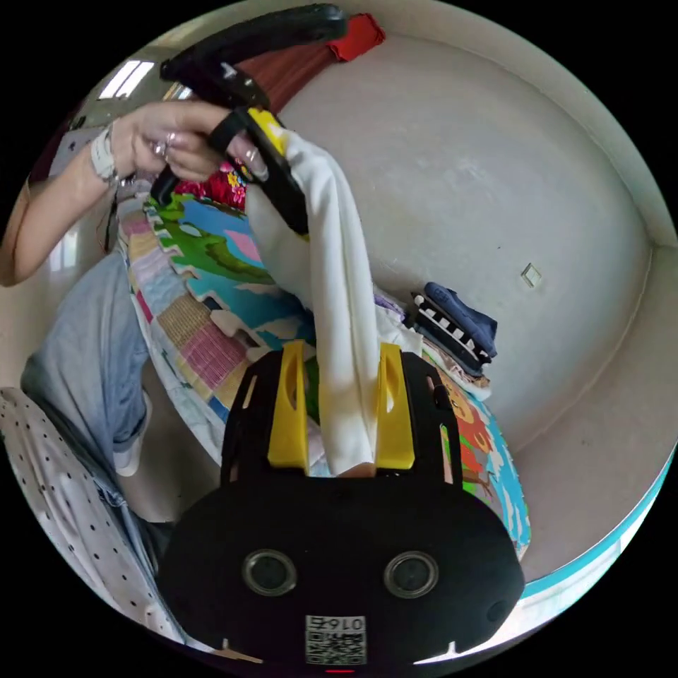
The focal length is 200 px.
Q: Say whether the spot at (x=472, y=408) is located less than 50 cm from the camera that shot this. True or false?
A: false
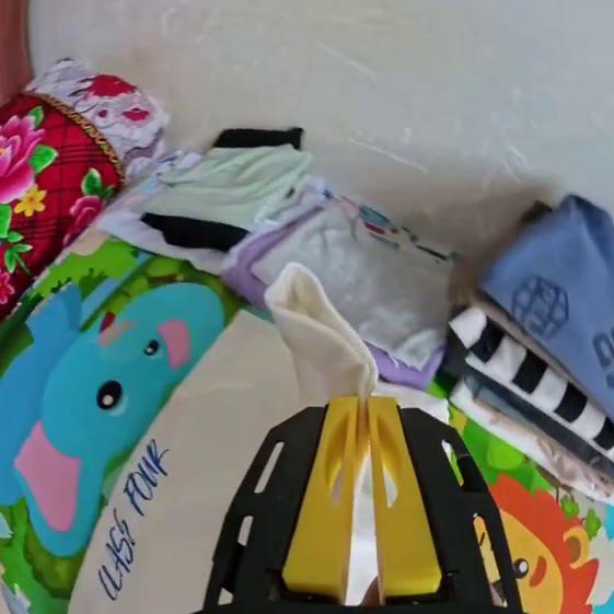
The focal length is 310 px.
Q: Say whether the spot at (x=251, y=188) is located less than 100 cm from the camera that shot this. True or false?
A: true
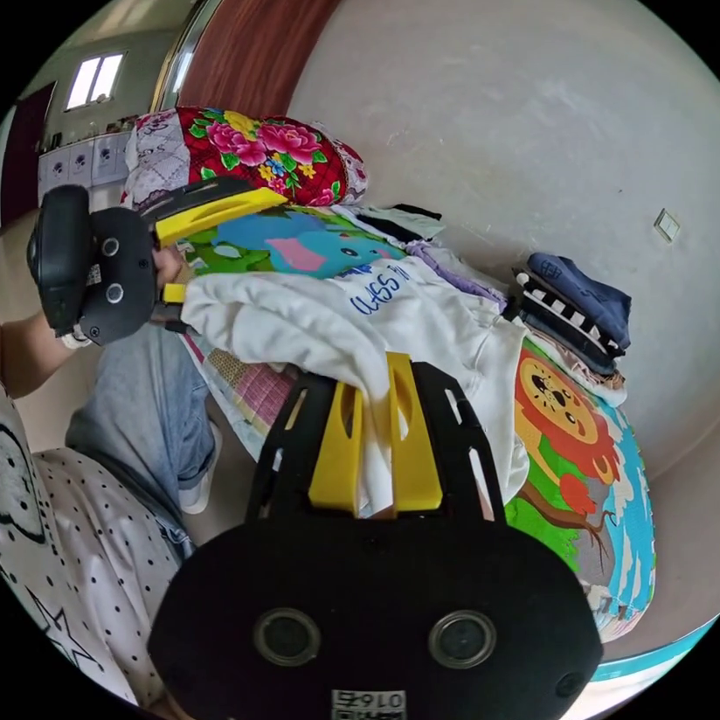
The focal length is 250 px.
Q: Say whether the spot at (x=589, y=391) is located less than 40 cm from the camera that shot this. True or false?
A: false
